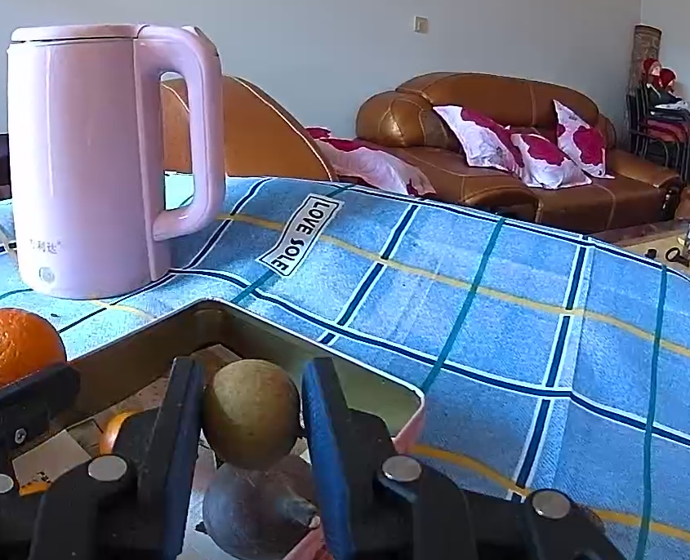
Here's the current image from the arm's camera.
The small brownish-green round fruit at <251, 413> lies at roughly 11 centimeters from the camera.
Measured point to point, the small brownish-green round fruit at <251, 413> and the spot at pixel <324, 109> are 254 centimeters apart.
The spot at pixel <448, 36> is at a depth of 265 centimeters.
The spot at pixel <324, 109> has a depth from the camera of 249 centimeters.
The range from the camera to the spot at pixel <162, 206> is 39 centimeters.
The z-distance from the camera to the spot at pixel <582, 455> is 26 centimeters.
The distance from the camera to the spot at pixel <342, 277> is 40 centimeters.
